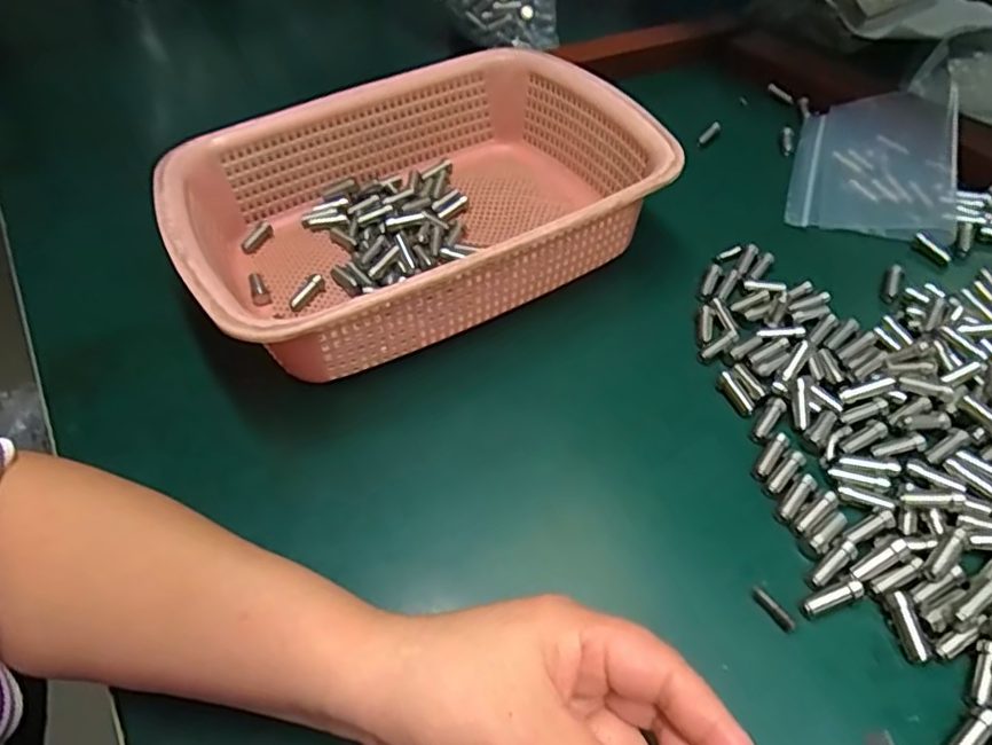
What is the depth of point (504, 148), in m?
0.399
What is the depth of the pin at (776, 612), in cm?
29.2
